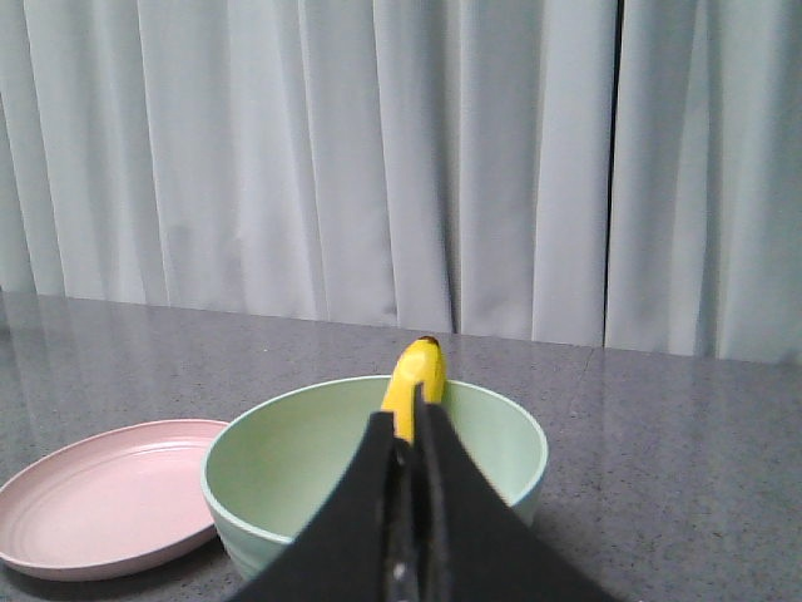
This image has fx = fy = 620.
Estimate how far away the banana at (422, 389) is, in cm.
42.1
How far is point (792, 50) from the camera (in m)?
0.630
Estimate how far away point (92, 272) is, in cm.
114.3
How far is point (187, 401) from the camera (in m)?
0.675
